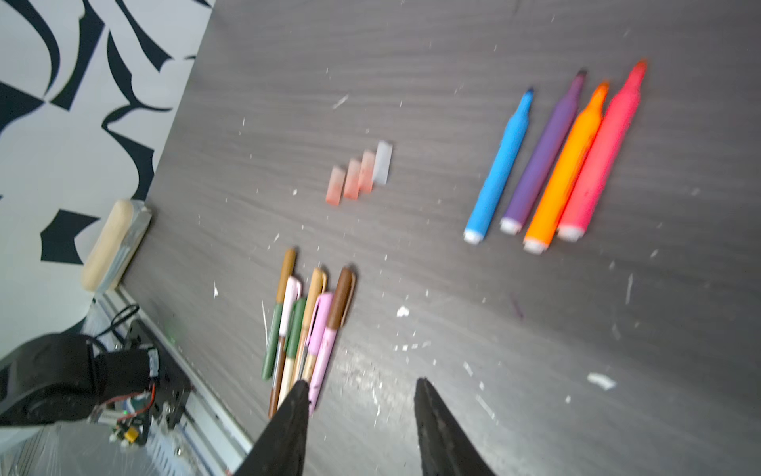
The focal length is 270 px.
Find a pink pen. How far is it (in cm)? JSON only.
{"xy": [323, 301], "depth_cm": 26.7}
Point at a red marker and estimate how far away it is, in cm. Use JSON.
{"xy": [593, 177], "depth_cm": 17.5}
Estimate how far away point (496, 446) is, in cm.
18.7
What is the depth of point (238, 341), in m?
0.336
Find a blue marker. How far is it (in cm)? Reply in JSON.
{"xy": [516, 127], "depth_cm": 20.6}
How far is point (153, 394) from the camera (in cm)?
37.6
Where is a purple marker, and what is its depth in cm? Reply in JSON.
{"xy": [566, 108], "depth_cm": 19.1}
